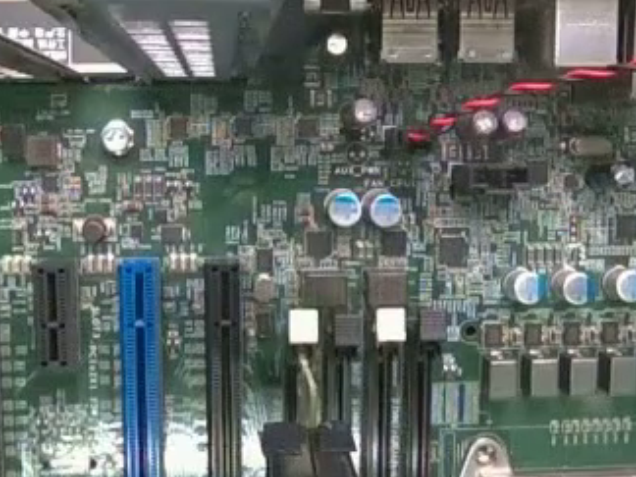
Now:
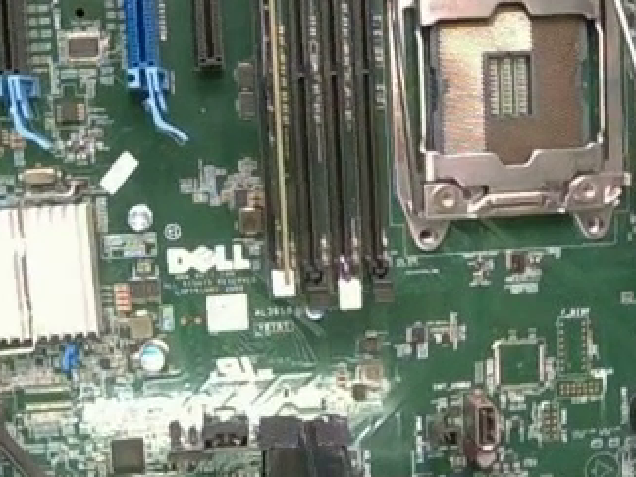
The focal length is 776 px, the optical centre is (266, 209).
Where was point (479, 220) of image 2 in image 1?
out of view
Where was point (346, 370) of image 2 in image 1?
out of view
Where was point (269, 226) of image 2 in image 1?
out of view
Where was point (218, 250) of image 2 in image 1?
out of view
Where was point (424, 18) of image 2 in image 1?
out of view
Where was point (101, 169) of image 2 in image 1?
out of view
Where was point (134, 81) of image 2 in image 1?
out of view
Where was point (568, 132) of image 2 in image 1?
out of view
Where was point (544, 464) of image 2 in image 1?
out of view
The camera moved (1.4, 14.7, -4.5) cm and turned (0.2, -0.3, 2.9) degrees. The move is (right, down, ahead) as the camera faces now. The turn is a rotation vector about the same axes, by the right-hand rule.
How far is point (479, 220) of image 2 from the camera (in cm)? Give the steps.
Match in image 1: out of view, so can't triangulate
Estimated depth ≈ 25.4 cm
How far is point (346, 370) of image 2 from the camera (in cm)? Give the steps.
Match in image 1: out of view, so can't triangulate
Estimated depth ≈ 25.6 cm
